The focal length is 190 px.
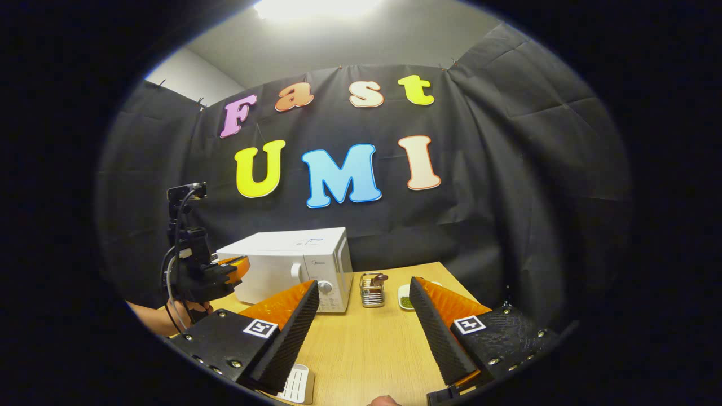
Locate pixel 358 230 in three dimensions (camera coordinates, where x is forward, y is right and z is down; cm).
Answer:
(81.2, -1.8, 12.1)

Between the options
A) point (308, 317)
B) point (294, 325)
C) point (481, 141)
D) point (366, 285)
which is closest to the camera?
point (294, 325)

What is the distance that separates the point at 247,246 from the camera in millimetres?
503

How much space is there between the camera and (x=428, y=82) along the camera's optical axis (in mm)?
797

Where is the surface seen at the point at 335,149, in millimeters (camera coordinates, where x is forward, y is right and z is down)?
(811, -129, -310)

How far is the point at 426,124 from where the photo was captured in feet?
2.631

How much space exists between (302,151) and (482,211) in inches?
36.97

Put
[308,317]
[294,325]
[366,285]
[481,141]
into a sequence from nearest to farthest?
[294,325]
[308,317]
[366,285]
[481,141]

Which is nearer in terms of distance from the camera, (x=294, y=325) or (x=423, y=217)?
(x=294, y=325)

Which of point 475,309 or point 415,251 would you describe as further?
point 415,251

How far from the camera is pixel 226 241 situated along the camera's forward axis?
782 mm

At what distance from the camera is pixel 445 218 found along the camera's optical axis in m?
0.791

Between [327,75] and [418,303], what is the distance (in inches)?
47.96

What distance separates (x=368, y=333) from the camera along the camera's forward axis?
0.352m

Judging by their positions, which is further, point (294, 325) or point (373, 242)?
point (373, 242)

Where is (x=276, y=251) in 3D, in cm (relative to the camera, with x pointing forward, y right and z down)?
(45.9, -24.3, 14.3)

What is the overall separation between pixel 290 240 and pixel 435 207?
64.0cm

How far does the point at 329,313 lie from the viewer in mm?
457

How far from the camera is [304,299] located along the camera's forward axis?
0.113 m

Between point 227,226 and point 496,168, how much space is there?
1425mm

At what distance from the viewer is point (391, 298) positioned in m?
0.522

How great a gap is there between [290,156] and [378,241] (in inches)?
24.50

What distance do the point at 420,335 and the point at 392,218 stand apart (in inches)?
22.64
